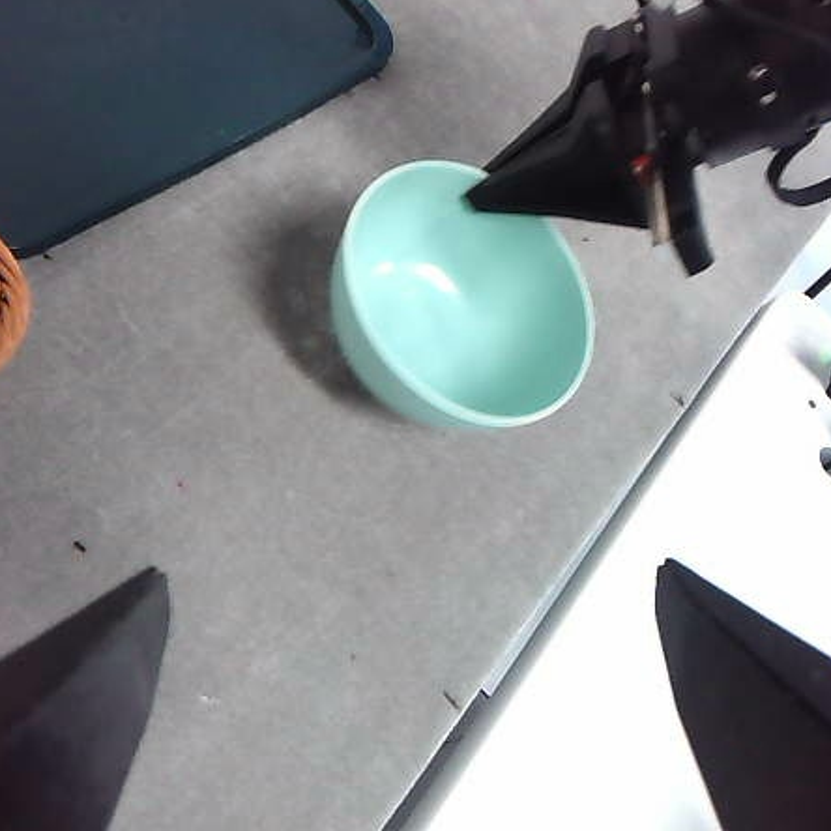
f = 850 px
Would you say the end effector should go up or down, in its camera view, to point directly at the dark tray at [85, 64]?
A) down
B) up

B)

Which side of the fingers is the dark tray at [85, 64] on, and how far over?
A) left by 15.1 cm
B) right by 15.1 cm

A)

